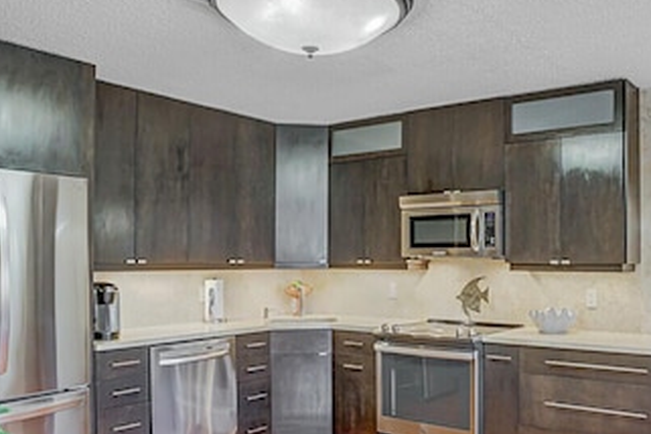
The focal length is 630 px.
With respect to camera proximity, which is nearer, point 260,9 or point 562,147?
point 260,9

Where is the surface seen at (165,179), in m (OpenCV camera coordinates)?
(-1.02, -0.23, 4.45)

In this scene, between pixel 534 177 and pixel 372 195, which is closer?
pixel 534 177

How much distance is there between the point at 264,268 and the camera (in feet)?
16.7

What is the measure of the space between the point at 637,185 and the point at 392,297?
2.16 metres

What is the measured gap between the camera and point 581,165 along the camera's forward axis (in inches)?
146

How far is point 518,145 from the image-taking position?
158 inches

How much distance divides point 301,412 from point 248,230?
1405 mm

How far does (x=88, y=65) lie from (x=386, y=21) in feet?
6.37

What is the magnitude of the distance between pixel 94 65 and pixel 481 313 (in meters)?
2.91

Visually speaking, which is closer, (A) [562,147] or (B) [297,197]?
(A) [562,147]

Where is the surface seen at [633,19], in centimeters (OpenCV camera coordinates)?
(139, -90, 270)

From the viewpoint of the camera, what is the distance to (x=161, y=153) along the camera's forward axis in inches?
175

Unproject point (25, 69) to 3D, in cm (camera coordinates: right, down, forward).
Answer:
(-146, -72, 356)

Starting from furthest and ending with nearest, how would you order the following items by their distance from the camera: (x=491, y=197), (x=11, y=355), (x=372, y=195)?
(x=372, y=195) → (x=491, y=197) → (x=11, y=355)

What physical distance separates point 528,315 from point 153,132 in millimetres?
2790

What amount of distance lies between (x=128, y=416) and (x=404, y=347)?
66.3 inches

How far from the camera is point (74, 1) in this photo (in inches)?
115

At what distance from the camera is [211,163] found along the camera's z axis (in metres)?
4.73

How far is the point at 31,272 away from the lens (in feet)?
11.3

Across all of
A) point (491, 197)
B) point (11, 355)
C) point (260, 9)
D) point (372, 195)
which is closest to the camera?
point (260, 9)

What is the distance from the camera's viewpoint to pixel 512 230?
400cm

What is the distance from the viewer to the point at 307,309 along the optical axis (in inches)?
218
